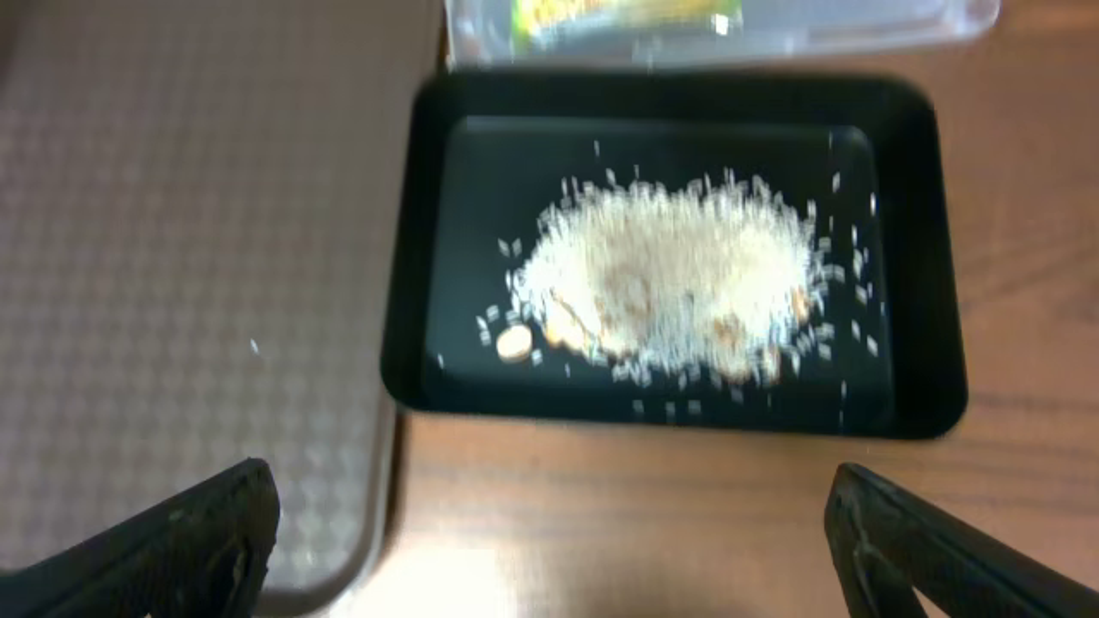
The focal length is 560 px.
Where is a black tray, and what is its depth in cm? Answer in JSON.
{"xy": [509, 127], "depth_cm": 32.9}
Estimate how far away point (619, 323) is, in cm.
29.7
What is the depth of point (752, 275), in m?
0.300
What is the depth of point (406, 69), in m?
0.341
